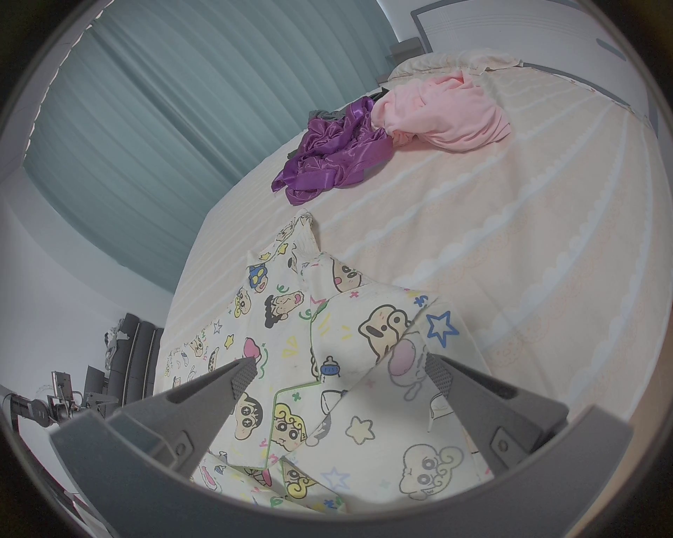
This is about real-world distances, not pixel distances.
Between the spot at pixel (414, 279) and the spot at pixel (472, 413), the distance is 12.0 cm.
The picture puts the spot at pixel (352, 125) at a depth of 30.8 cm.
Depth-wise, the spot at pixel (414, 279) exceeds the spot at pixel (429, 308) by 2.5 cm.
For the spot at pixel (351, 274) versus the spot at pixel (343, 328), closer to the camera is the spot at pixel (343, 328).
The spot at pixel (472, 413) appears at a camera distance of 4.7 cm.
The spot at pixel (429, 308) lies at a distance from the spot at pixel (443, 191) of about 15.1 cm.
